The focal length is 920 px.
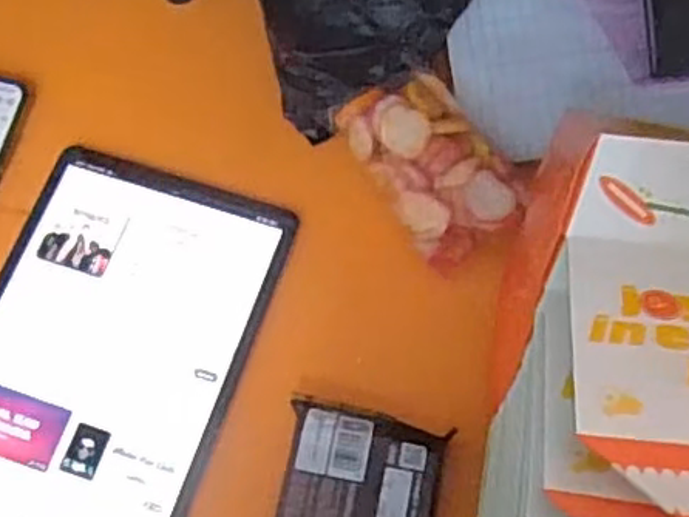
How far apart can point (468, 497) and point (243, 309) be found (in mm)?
170

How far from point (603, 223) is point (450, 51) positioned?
22.9 cm

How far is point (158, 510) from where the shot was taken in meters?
0.511

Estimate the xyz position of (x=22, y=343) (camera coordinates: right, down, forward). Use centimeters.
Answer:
(-19.3, 5.1, 54.8)

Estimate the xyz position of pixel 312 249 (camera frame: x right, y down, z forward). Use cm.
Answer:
(-2.0, -0.6, 56.3)

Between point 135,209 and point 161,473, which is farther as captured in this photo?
point 135,209

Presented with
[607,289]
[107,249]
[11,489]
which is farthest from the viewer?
[107,249]

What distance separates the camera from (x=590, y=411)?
0.344 m

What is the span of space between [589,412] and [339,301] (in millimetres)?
225

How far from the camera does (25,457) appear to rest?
0.522m

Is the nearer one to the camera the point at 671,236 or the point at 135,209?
the point at 671,236

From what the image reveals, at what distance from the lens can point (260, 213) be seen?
575 mm

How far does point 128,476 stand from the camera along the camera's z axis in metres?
0.518

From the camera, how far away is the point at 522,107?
0.579 meters

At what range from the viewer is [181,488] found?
516 mm

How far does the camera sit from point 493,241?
1.761ft

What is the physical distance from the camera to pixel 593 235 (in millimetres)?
402

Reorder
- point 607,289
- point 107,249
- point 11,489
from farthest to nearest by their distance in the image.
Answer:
point 107,249 > point 11,489 > point 607,289

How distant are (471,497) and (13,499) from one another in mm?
258

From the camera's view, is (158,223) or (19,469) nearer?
(19,469)

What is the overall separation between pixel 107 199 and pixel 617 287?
0.334 metres

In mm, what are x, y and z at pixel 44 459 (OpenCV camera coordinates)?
(-172, 115, 523)

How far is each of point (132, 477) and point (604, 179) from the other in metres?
0.304
